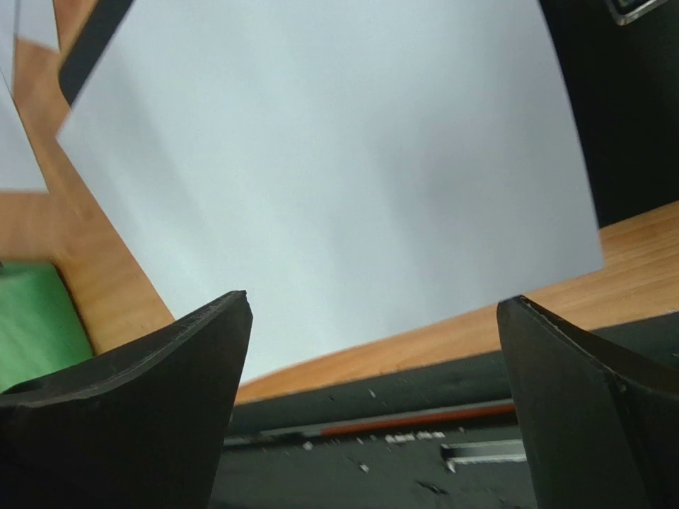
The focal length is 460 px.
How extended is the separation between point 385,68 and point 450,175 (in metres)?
0.050

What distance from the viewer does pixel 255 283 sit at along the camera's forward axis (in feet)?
0.891

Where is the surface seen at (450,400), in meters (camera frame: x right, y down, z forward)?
(0.057, 0.075, 0.230)

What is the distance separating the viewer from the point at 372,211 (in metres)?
0.210

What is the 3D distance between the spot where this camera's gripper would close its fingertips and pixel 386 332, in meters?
0.088

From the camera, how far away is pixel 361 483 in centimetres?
28.7

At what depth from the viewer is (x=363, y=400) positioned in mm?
263

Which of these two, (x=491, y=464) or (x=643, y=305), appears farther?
(x=491, y=464)

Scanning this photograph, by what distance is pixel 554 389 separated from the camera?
10.0cm

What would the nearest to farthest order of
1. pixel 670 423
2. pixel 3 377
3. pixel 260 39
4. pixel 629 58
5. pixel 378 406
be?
pixel 670 423 → pixel 629 58 → pixel 260 39 → pixel 378 406 → pixel 3 377

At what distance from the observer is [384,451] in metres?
0.265

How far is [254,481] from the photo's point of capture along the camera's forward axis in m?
0.353

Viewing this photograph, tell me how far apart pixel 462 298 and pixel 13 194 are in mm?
376

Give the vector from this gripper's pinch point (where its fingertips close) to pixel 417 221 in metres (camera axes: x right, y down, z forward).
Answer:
(0.024, -0.031, 0.050)

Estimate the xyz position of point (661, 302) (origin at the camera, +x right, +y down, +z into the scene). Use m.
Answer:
(0.118, 0.018, 0.158)

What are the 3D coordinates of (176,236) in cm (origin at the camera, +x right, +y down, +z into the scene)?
(-10.2, -1.1, 29.5)

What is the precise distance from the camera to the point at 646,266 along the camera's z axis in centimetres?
15.6

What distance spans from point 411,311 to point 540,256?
0.225ft

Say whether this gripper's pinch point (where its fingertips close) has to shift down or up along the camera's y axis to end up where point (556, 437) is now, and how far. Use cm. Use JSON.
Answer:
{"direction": "down", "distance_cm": 2.5}

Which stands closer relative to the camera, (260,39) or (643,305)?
(643,305)

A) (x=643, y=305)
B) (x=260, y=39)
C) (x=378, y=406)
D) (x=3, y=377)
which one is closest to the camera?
(x=643, y=305)

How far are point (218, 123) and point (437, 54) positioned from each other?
123 millimetres

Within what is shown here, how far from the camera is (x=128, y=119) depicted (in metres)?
0.277

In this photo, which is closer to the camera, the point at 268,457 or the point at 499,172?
the point at 499,172

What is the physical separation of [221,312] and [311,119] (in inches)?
4.48

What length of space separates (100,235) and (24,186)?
3.50 inches

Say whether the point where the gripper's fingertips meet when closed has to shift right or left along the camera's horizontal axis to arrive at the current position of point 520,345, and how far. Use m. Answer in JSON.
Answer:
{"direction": "right", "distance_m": 0.039}
